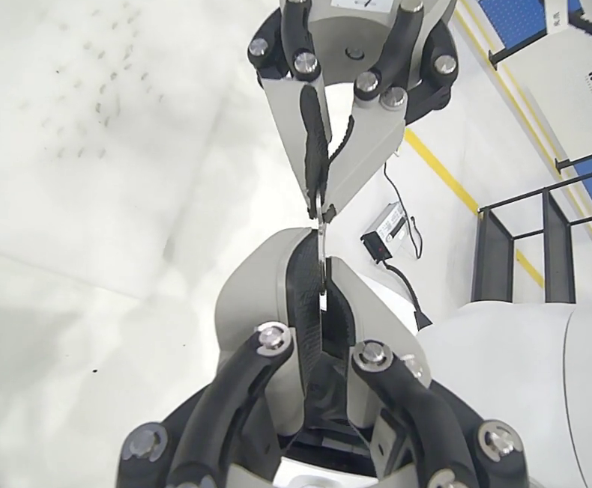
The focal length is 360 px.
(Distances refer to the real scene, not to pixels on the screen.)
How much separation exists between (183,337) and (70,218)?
0.350 ft

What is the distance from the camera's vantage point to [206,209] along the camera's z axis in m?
0.301

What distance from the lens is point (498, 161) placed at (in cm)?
251.4

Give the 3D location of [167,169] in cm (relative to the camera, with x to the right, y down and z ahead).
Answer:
(-9.7, -5.6, 28.6)

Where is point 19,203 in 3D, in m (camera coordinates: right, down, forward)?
(-0.162, -0.023, 0.221)

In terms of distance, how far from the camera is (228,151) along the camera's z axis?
327 millimetres

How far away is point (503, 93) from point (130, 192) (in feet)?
11.398

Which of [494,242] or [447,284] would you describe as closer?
[447,284]

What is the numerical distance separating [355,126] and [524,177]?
128.27 inches

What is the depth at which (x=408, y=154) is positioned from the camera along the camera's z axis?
1.771 metres

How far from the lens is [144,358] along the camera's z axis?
246mm

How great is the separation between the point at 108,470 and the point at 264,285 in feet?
0.671

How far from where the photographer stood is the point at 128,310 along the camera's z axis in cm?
24.6

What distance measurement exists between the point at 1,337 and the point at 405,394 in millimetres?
226

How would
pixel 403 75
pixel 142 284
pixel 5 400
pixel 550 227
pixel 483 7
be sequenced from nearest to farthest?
pixel 403 75
pixel 5 400
pixel 142 284
pixel 550 227
pixel 483 7

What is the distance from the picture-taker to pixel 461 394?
0.386m

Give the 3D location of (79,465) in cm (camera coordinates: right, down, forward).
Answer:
(-12.8, 12.9, 20.8)

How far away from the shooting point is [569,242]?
1.873 metres

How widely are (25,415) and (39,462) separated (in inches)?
1.07

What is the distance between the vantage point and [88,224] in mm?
242

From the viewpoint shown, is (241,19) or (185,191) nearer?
(185,191)

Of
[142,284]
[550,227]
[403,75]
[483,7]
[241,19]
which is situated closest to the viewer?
[403,75]

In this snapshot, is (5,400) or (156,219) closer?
(5,400)
